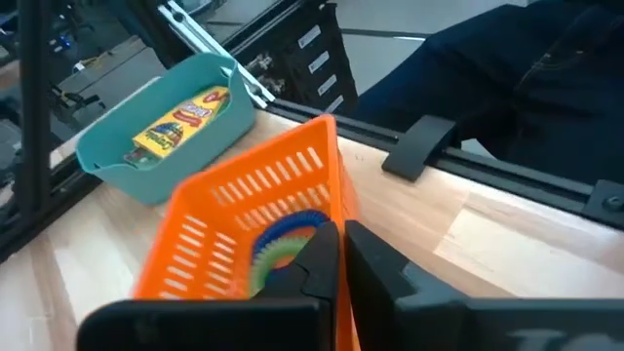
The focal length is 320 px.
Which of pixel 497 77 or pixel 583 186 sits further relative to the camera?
pixel 497 77

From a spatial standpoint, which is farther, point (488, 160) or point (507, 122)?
point (507, 122)

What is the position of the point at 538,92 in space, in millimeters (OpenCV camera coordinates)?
(337, -130, 468)

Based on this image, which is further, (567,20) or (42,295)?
(567,20)

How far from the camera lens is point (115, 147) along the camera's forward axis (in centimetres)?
30.4

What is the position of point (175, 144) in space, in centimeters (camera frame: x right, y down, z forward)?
(-12.1, -3.0, 27.5)

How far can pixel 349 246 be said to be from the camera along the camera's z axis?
89 millimetres

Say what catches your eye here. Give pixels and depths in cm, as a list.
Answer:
- yellow-green crayon box (180, 121): 30.1 cm
- orange slotted basket (245, 196): 17.8 cm
- teal bin (147, 175): 25.8 cm

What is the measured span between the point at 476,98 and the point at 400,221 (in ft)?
1.486

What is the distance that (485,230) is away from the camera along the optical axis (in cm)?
17.1

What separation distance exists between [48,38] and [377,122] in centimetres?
49.3

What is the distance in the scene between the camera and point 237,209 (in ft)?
0.601

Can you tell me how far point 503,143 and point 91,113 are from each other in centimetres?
302.6

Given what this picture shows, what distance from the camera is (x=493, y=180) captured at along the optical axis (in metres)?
0.189

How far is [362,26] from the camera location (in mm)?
2263

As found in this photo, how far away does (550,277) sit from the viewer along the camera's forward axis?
14.6 centimetres

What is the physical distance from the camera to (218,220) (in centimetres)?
18.4

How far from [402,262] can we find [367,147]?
18.1 cm
